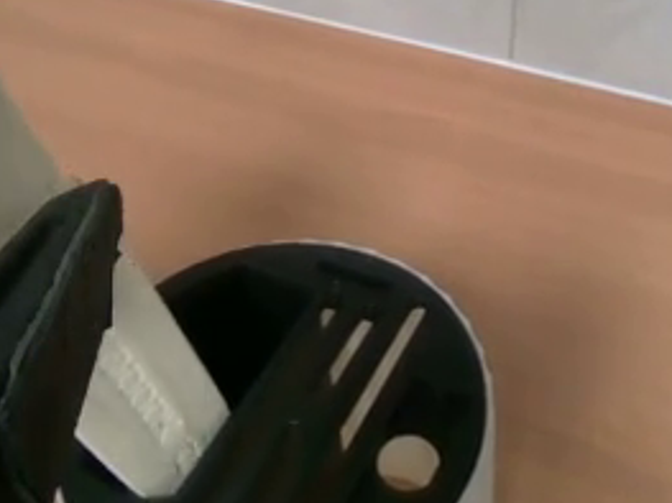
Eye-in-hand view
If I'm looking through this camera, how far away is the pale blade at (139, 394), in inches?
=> About 10.0 in
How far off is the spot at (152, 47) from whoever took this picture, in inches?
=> About 33.7 in
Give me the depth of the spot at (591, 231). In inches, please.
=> About 23.8 in
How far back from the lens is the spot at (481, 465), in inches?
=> About 10.3 in
